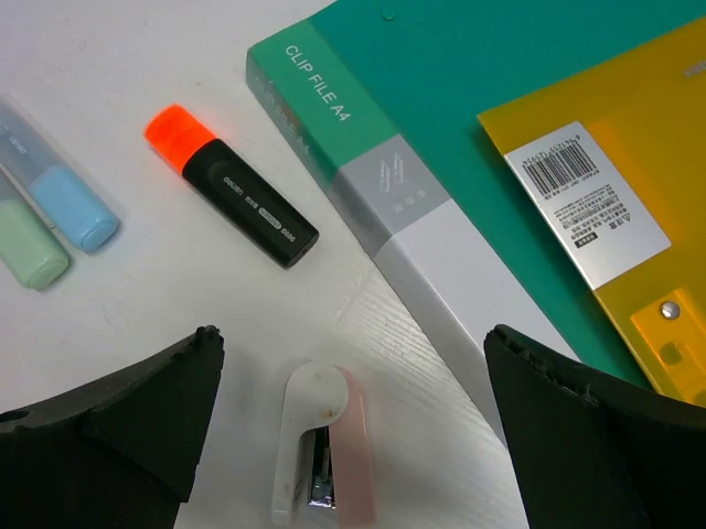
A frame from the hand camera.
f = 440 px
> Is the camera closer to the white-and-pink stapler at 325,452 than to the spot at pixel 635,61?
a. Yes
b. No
a
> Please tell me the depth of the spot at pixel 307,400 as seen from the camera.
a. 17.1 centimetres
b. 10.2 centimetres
a
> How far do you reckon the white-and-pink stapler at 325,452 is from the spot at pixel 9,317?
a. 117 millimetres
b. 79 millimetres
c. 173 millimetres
c
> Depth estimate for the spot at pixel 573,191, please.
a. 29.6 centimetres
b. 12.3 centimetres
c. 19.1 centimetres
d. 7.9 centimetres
c
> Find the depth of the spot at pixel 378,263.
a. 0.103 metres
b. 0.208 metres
b
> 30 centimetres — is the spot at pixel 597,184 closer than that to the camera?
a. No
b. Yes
b
